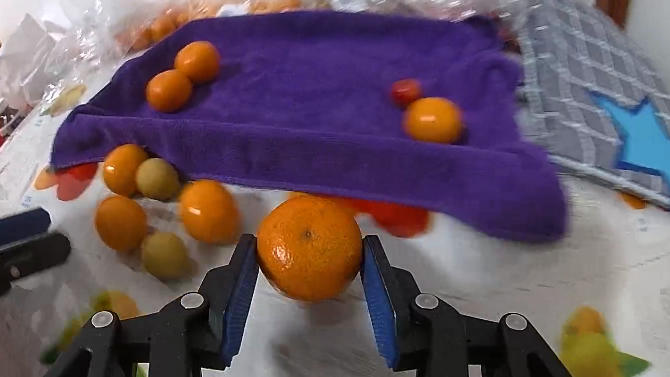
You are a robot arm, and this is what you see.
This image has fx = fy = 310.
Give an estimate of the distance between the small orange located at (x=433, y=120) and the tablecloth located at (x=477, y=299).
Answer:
4.1 inches.
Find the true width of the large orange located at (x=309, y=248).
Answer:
1.5 inches.
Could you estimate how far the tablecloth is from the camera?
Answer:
4.6 inches.
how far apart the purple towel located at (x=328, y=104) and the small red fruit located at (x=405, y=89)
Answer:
2.3 inches.
